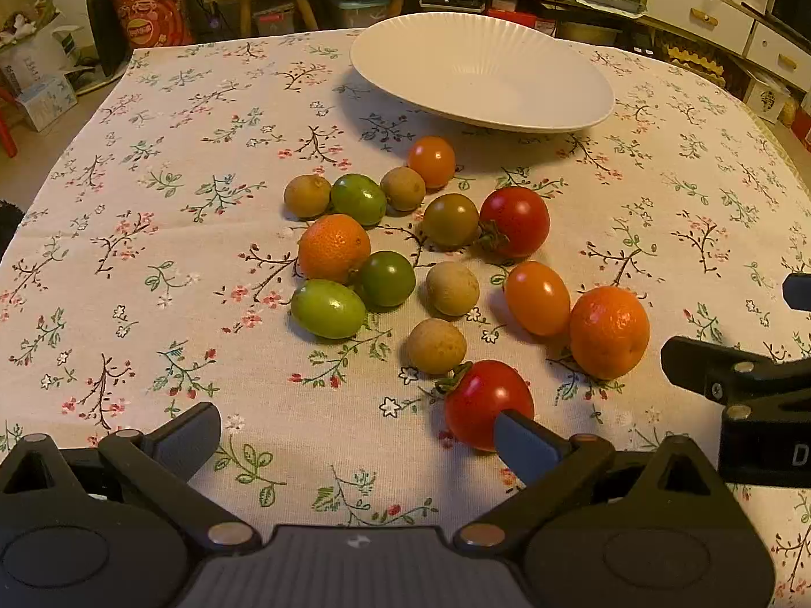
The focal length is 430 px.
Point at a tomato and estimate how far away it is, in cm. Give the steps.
Position in the image: (489, 388)
Opposite edges: (453, 433), (520, 375)
Apparent size = √((520 - 453)² + (433 - 375)²) = 89 px
True size ≈ 3.5 cm
Depth = focal length × true size / apparent size = 430 × 3.5 / 89 = 16.9 cm
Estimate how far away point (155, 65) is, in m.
0.399
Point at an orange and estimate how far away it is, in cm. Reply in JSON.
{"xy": [611, 328], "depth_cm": 16.4}
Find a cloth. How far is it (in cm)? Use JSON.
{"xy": [145, 282], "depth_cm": 23.5}
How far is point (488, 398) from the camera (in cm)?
15.7
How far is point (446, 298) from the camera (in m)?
0.200
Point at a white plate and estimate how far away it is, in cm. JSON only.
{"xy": [473, 69], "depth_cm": 32.6}
